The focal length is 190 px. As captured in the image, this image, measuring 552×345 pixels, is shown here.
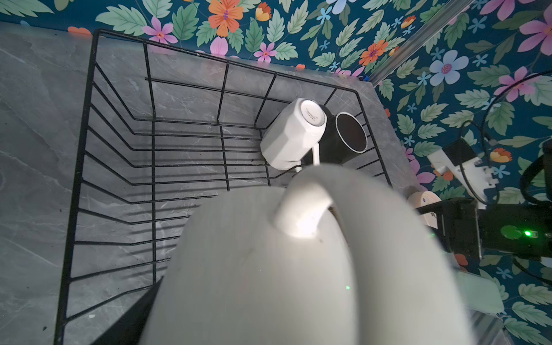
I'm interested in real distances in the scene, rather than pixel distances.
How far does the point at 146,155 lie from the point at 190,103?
12.8cm

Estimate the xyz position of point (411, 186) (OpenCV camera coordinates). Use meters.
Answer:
(0.448, 0.033, 0.585)

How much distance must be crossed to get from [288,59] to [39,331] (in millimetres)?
654

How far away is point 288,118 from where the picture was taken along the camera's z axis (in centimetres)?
28.4

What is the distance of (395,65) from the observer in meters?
0.670

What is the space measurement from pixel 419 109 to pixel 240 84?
60.6 centimetres

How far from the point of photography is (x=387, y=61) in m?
0.675

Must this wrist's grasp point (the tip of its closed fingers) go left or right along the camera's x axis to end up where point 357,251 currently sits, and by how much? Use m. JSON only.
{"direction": "right", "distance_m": 0.022}

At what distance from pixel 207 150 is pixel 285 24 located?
34.6 centimetres

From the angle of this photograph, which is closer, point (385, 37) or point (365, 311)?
point (365, 311)

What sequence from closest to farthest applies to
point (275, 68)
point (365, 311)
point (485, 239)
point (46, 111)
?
point (365, 311) < point (485, 239) < point (46, 111) < point (275, 68)

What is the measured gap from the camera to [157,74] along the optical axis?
1.208 feet

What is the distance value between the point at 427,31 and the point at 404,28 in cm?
7.6

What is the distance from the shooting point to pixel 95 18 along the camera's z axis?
1.107 feet

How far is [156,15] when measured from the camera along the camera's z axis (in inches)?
14.29

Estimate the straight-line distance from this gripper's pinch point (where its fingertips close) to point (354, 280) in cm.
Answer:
6.2

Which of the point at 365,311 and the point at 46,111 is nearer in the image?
the point at 365,311

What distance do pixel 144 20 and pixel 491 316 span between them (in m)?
1.065

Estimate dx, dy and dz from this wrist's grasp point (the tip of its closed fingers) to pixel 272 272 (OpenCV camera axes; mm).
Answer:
(3, -23, -34)

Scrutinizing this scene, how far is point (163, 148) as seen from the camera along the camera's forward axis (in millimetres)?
324

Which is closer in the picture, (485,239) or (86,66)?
(485,239)

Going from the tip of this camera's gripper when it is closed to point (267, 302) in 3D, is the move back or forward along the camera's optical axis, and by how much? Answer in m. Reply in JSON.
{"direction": "back", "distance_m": 0.040}

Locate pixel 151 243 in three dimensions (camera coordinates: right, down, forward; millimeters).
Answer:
(-161, 90, 273)

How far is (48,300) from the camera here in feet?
0.715

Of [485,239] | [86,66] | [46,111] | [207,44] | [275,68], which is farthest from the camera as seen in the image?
[275,68]

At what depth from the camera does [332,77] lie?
63.0 cm

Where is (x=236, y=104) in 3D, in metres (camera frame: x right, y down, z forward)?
(-0.062, -0.142, 0.418)
